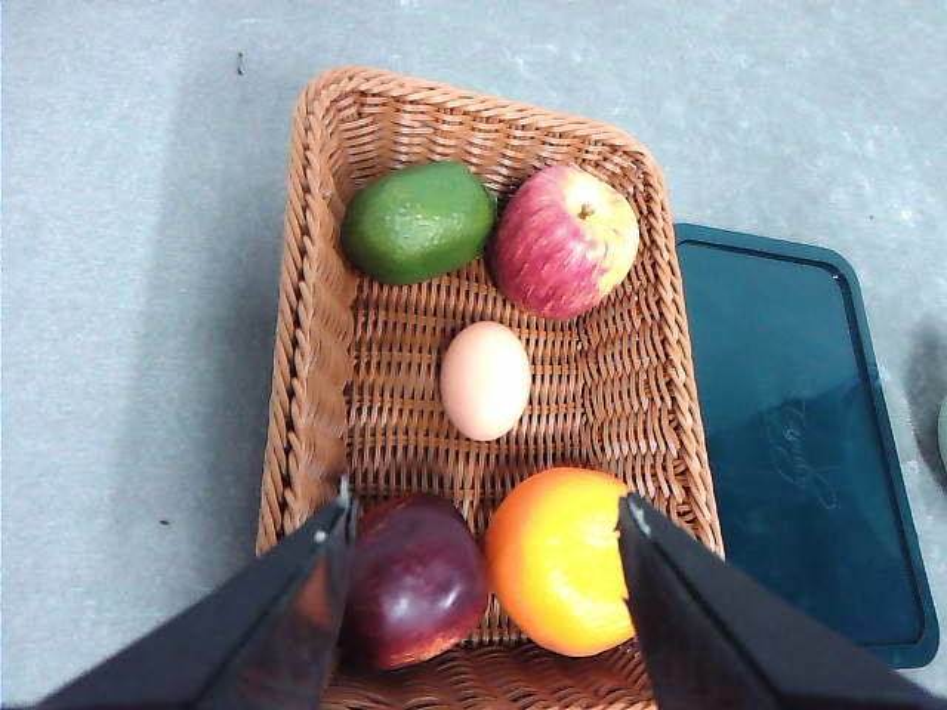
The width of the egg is 42 millimetres.
